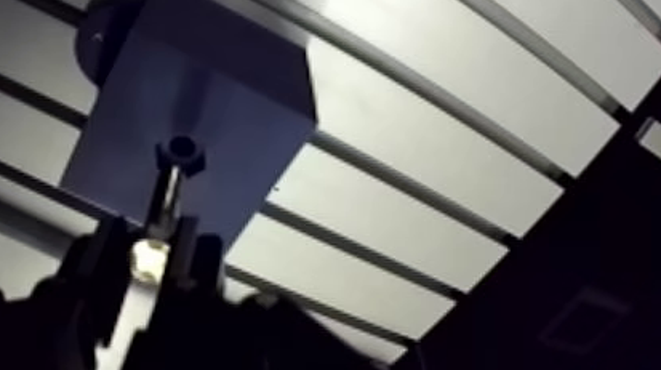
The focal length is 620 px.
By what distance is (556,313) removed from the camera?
1.86m

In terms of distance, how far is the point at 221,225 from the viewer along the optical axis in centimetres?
24.1

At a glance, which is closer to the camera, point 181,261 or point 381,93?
point 181,261

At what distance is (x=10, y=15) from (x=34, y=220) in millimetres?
123

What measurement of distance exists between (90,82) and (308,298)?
0.591ft

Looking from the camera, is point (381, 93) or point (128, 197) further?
point (381, 93)

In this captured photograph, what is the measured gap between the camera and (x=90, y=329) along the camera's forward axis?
0.421 feet

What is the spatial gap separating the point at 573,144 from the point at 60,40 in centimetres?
27.1

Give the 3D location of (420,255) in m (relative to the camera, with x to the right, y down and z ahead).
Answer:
(0.052, 0.041, 0.354)

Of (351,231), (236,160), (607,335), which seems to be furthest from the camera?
(607,335)

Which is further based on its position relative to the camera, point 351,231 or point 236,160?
point 351,231

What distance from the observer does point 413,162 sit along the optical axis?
0.32m

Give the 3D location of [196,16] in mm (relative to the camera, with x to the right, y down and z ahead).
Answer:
(-52, -67, 233)

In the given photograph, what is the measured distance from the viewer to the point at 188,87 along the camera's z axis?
0.680 ft

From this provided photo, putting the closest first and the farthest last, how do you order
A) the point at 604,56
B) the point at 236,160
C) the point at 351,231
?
the point at 236,160 < the point at 604,56 < the point at 351,231

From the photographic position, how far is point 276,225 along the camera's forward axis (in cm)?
33.2

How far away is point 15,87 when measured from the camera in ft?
0.91

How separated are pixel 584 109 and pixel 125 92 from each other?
233 millimetres

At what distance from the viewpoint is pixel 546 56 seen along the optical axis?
297mm

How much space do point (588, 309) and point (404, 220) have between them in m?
1.79

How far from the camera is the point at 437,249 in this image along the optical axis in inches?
13.90

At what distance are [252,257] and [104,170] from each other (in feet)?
0.45

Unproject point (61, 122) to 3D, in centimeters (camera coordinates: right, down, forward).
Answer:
(-13.3, -3.1, 28.4)
